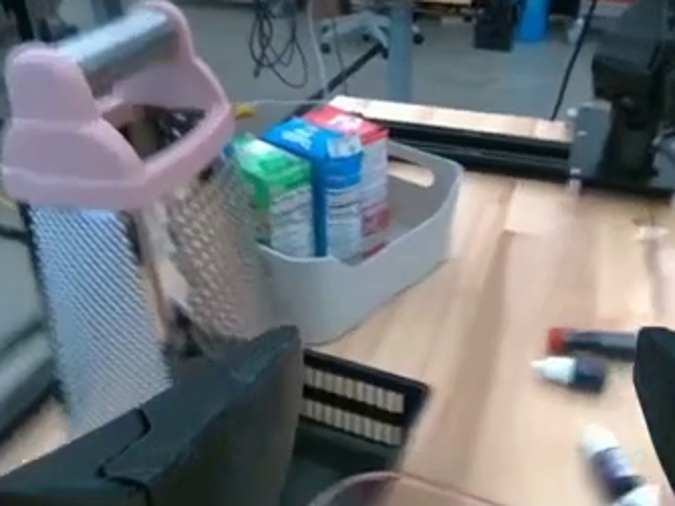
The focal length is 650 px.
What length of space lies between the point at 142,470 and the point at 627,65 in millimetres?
639

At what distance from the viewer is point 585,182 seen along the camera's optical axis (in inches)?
26.56

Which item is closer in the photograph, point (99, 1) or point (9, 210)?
point (9, 210)

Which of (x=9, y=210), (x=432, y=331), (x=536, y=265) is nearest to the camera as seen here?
(x=432, y=331)

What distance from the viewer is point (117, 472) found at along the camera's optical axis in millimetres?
64

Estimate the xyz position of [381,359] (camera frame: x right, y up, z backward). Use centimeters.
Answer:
(3.3, -7.7, -47.3)

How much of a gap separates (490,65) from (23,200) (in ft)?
11.68

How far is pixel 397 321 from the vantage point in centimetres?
50.8

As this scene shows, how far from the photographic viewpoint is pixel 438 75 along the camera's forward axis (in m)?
3.43

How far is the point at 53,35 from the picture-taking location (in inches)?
120.84

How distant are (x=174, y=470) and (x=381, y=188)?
47.6cm

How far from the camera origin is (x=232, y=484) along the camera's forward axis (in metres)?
0.08

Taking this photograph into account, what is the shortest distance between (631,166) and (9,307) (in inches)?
72.50

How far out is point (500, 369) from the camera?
0.46 metres

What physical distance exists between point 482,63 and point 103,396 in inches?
139.10

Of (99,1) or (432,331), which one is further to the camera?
(99,1)

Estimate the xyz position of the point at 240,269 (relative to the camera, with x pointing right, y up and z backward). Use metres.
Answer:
(-0.057, -0.010, -0.406)

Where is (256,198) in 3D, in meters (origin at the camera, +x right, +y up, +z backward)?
(-0.055, 0.038, -0.470)

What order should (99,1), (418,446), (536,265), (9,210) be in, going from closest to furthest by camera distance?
(418,446)
(536,265)
(9,210)
(99,1)

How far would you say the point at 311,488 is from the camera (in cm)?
38.3

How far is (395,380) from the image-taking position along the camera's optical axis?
14.84 inches

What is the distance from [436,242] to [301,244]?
13.1cm

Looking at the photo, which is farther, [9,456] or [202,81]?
[9,456]
